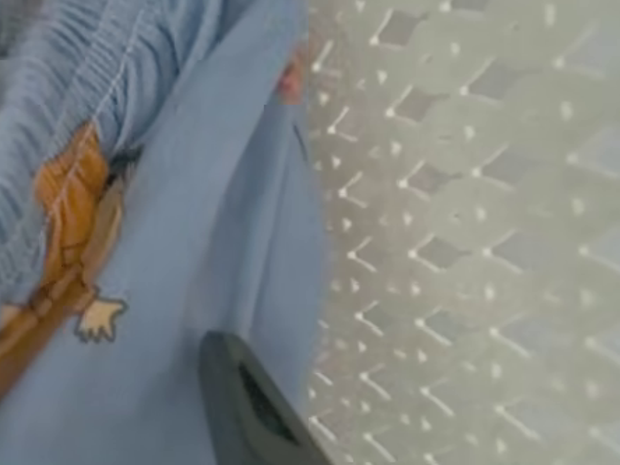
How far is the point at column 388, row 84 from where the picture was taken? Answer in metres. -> The point at column 388, row 84 sits about 0.183 metres away.
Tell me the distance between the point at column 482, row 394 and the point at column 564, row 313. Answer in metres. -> About 0.033 metres apart.
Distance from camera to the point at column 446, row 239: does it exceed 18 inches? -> no
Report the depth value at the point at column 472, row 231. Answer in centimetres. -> 20.3 centimetres from the camera.
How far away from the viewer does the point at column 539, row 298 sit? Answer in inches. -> Close to 8.5 inches.
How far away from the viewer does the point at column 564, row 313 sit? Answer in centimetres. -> Somewhere near 21.9 centimetres.
